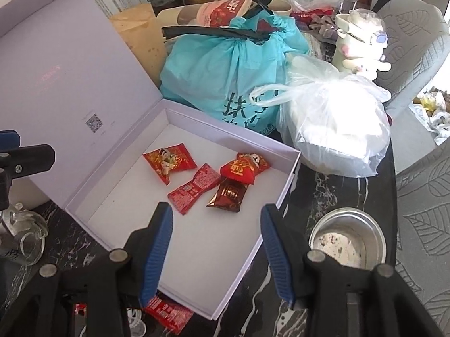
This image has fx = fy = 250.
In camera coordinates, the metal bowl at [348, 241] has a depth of 27.7 centimeters.
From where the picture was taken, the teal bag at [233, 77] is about 30.6 centimeters away.
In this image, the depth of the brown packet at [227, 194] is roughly 32.7 centimeters.
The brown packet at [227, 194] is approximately 3.8 centimeters in width.
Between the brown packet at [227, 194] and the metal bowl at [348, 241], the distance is 18.5 centimeters.
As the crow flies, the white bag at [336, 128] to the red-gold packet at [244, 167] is 13.4 centimeters.
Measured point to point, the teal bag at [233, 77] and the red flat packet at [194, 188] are 16.1 centimeters apart.
